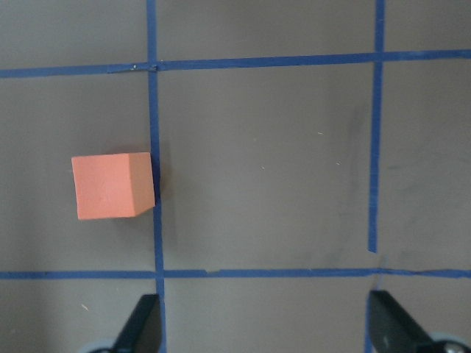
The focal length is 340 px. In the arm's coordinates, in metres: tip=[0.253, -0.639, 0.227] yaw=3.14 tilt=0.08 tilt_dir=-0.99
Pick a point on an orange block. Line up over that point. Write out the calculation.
Orange block: pixel (113, 183)
Going straight down, the gripper lands at: (258, 220)
Gap right in the picture ≈ -0.139 m
Gap up in the picture ≈ 0.049 m
Picture right, in the arm's axes = (cos(yaw), sin(yaw)) = (cos(3.14), sin(3.14)) = (-1.000, 0.002)
Picture up, in the arm's axes = (-sin(yaw), cos(yaw)) = (-0.002, -1.000)
Move = gap right × picture right + gap up × picture up = -0.139 × (-1.000, 0.002) + 0.049 × (-0.002, -1.000) = (0.139, -0.049) m
Target = tip + move = (0.253, -0.639) + (0.139, -0.049) = (0.392, -0.688) m
Distance to move = √(0.139² + (-0.049)²) = 0.147 m
Lined up to begin with (within 0.02 m)? 0.147 ≥ 0.02, so no
